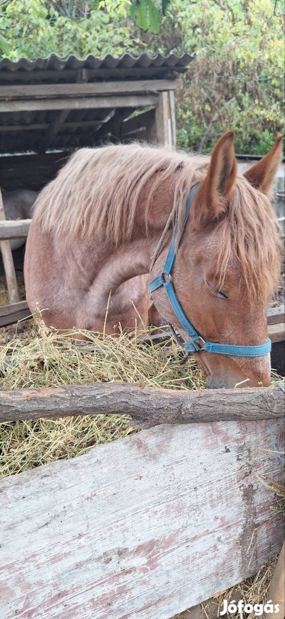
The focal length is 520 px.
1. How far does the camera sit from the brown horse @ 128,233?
Looking through the camera, the brown horse @ 128,233 is about 1566 millimeters away.
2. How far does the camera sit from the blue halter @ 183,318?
Looking through the camera, the blue halter @ 183,318 is about 1430 millimeters away.
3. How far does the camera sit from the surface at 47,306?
Looking through the camera, the surface at 47,306 is about 1899 millimeters away.
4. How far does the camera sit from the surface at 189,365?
Looking through the camera, the surface at 189,365 is about 1531 millimeters away.
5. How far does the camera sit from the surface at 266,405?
Looking through the camera, the surface at 266,405 is about 1205 millimeters away.
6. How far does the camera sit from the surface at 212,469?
Looking through the camera, the surface at 212,469 is about 1227 millimeters away.
